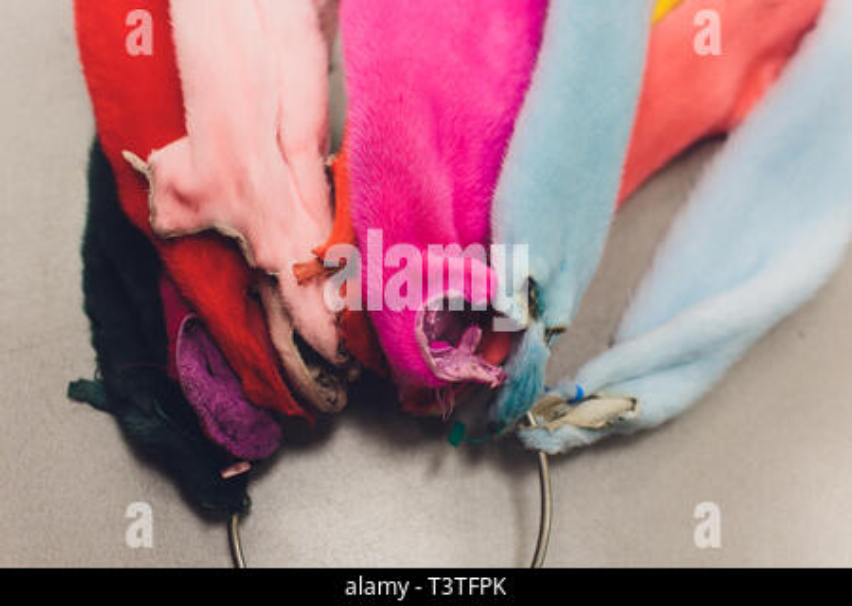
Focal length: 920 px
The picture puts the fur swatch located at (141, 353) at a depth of 325 mm.
